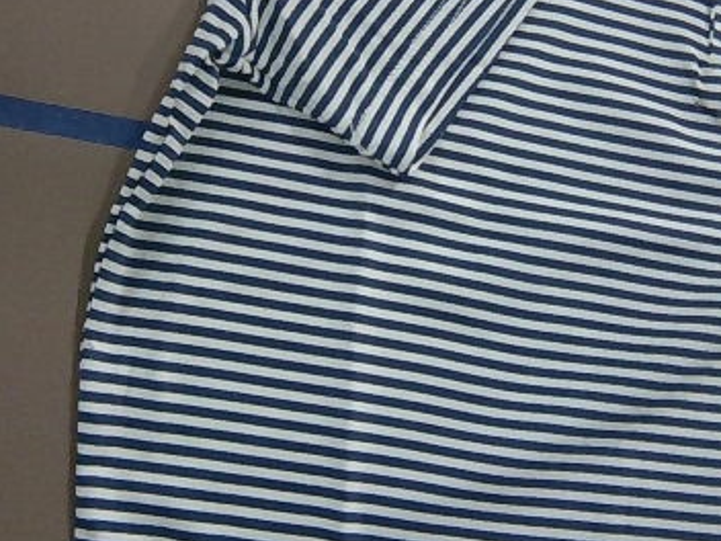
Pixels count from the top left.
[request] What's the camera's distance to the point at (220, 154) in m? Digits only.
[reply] 0.310
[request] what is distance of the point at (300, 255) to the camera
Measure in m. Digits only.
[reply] 0.313
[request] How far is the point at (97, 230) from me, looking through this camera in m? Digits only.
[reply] 0.300
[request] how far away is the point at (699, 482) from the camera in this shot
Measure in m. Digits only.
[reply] 0.335
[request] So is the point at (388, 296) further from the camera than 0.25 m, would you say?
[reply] Yes
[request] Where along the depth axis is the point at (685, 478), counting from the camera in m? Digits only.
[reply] 0.334
